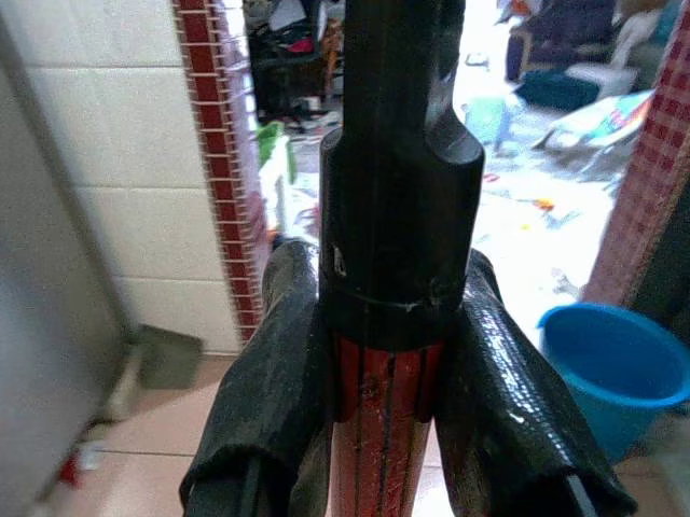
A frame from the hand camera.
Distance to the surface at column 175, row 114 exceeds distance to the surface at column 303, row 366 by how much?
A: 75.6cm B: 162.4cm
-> A
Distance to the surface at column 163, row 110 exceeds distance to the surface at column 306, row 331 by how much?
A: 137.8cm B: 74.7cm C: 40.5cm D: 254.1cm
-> B
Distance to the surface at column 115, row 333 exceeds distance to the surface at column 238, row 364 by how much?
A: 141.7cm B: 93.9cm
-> B
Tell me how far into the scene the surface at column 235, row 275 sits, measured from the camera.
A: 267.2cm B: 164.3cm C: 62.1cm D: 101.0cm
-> D
